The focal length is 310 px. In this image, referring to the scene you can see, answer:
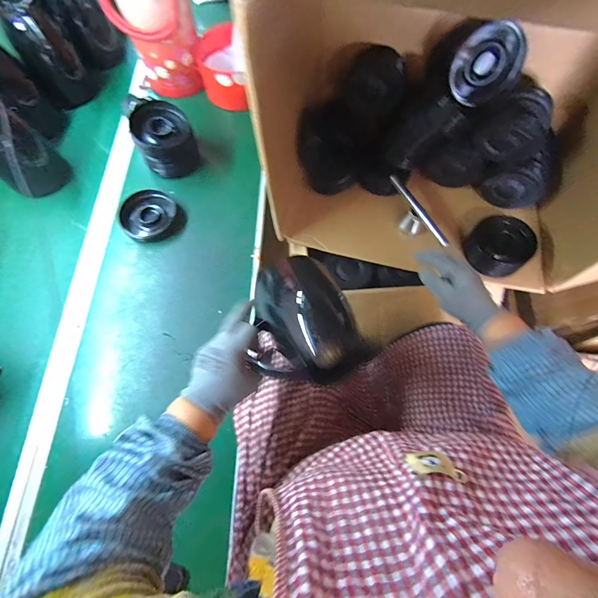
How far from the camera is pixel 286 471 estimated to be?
0.427 meters

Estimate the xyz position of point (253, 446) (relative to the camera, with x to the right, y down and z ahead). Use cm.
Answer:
(-7.2, 23.2, 48.2)

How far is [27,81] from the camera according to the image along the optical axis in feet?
2.285

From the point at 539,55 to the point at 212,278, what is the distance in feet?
2.704

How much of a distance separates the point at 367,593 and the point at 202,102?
0.998 metres

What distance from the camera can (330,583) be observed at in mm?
199

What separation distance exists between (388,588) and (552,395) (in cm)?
32.2

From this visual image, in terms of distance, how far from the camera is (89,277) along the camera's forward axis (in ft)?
2.066

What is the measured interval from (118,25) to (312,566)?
1004 millimetres

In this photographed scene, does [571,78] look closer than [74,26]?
Yes

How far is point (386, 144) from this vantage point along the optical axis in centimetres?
68.9

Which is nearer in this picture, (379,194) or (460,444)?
(460,444)

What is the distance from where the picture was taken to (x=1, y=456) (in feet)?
1.832

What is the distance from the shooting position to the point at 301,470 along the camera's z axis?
38.2 cm

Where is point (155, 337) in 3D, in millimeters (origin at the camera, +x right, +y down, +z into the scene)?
(-286, 76, 609)

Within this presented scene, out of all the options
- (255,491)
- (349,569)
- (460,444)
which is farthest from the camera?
(255,491)

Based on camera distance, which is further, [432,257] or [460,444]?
[432,257]

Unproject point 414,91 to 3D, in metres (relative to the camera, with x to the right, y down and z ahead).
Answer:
(0.227, -0.407, 0.599)

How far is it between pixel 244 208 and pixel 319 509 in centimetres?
59.8

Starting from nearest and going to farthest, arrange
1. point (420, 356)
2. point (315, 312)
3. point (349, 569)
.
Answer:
point (349, 569) < point (315, 312) < point (420, 356)

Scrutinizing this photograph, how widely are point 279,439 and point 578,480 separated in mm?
348

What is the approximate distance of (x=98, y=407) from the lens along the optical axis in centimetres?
55.6

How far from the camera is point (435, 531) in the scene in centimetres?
20.9
